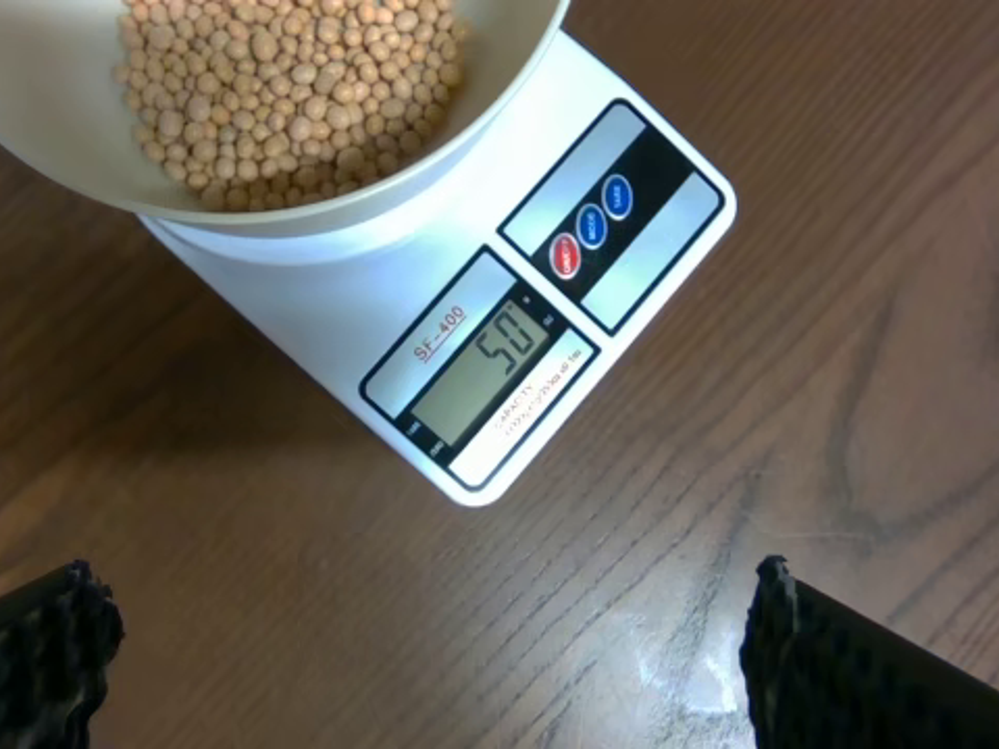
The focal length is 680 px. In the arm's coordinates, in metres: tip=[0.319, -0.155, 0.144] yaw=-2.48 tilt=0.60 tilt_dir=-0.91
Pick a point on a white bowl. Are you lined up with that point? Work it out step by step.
White bowl: pixel (26, 55)
Going straight down, the gripper lands at: (434, 526)
Error right in the picture ≈ -0.119 m
Error up in the picture ≈ 0.137 m
Picture right, in the arm's axes = (cos(yaw), sin(yaw)) = (cos(-2.48), sin(-2.48)) = (-0.789, -0.614)
Picture up, in the arm's axes = (-sin(yaw), cos(yaw)) = (0.614, -0.789)
Move = error right · picture right + error up · picture up = -0.119 · (-0.789, -0.614) + 0.137 · (0.614, -0.789) = (0.178, -0.035) m
New position = tip + move = (0.319, -0.155) + (0.178, -0.035) = (0.497, -0.190) m
Length of the move = √(0.178² + (-0.035)²) = 0.181 m
Lined up (within 0.02 m)? 0.181 ≥ 0.02, so no
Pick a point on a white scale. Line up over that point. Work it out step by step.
White scale: pixel (460, 331)
Going straight down, the gripper lands at: (434, 526)
Error right in the picture ≈ 0.008 m
Error up in the picture ≈ 0.069 m
Picture right, in the arm's axes = (cos(yaw), sin(yaw)) = (cos(-2.48), sin(-2.48)) = (-0.789, -0.614)
Picture up, in the arm's axes = (-sin(yaw), cos(yaw)) = (0.614, -0.789)
Move = error right · picture right + error up · picture up = 0.008 · (-0.789, -0.614) + 0.069 · (0.614, -0.789) = (0.036, -0.059) m
New position = tip + move = (0.319, -0.155) + (0.036, -0.059) = (0.355, -0.214) m
Length of the move = √(0.036² + (-0.059)²) = 0.069 m
Already lined up (within 0.02 m)? 0.069 ≥ 0.02, so no
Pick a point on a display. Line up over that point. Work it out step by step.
Display: pixel (506, 344)
Going straight down, the gripper lands at: (434, 526)
Error right in the picture ≈ 0.024 m
Error up in the picture ≈ 0.065 m
Picture right, in the arm's axes = (cos(yaw), sin(yaw)) = (cos(-2.48), sin(-2.48)) = (-0.789, -0.614)
Picture up, in the arm's axes = (-sin(yaw), cos(yaw)) = (0.614, -0.789)
Move = error right · picture right + error up · picture up = 0.024 · (-0.789, -0.614) + 0.065 · (0.614, -0.789) = (0.021, -0.066) m
New position = tip + move = (0.319, -0.155) + (0.021, -0.066) = (0.340, -0.221) m
Length of the move = √(0.021² + (-0.066)²) = 0.069 m
Already lined up (within 0.02 m)? 0.069 ≥ 0.02, so no
